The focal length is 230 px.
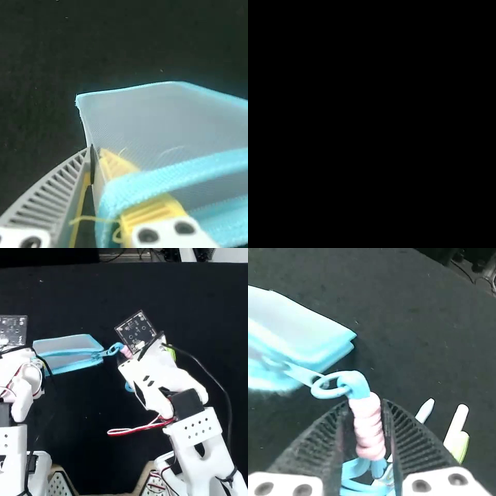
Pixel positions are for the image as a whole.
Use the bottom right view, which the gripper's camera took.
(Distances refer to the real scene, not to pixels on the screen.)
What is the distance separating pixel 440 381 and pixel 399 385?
5.5 cm

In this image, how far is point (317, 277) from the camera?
0.330m

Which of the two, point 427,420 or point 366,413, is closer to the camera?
point 366,413

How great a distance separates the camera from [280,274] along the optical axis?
0.323m

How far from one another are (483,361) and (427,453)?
0.873ft

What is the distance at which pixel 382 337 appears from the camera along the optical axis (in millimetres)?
309

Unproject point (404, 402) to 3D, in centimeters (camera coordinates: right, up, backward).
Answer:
(3.9, -3.7, -28.1)

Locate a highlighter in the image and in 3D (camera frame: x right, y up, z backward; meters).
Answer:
[458, 428], at (0.101, -0.066, -0.272)

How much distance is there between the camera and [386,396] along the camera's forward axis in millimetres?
280

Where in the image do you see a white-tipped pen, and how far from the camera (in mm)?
(426, 409), 278 mm

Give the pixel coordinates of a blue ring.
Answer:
(327, 386)

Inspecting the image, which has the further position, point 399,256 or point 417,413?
point 399,256

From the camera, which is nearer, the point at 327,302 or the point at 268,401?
the point at 268,401

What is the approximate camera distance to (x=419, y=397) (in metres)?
0.286

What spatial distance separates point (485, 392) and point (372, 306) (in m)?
0.191

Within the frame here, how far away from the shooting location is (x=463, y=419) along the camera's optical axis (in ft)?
0.917

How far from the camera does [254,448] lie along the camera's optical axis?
24.1 cm

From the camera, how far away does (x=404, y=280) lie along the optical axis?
0.350m

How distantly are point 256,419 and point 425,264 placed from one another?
323 millimetres

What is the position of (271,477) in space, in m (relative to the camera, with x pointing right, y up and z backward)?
(-0.032, -0.034, -0.078)
